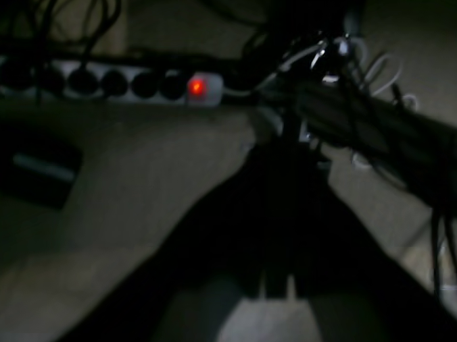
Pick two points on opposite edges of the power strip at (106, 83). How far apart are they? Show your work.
True size ≈ 5.2 cm
Opposite edges: (106, 101), (108, 64)
Apparent size = √((108 − 106)² + (101 − 64)²) = 37 px
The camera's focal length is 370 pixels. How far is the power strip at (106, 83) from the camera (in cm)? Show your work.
Depth = focal length × true size ÷ apparent size = 370 × 5.2 ÷ 37 = 52.0 cm
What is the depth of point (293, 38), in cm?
62.7
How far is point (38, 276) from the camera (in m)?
0.704
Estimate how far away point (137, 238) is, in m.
0.732
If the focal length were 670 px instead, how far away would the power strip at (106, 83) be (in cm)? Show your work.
Depth = focal length × true size ÷ apparent size = 670 × 5.2 ÷ 37 = 94.2 cm
